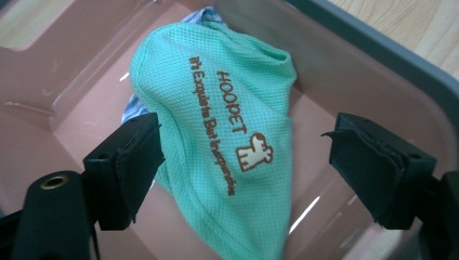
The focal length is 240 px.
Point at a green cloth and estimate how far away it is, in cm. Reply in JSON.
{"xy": [212, 78], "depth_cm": 15.4}
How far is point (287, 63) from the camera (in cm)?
16.0
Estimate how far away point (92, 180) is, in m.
0.070
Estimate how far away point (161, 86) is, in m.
0.155
